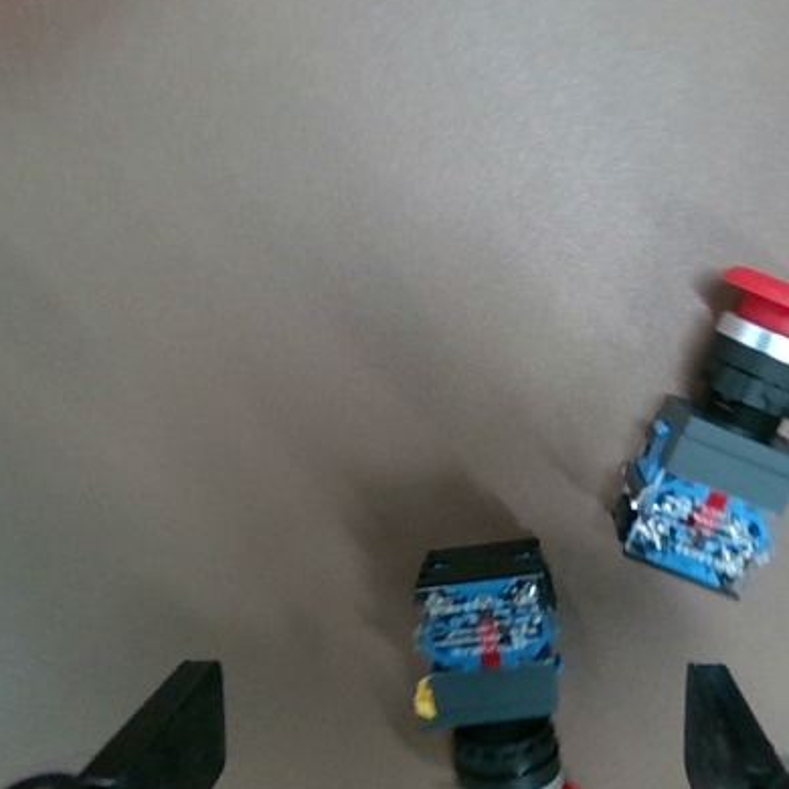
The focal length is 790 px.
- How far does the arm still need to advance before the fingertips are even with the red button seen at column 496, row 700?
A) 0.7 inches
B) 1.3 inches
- B) 1.3 inches
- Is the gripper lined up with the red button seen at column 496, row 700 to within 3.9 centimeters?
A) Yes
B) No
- A) Yes
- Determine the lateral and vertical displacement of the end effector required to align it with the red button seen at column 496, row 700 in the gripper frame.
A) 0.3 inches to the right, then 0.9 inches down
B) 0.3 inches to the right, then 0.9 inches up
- A) 0.3 inches to the right, then 0.9 inches down
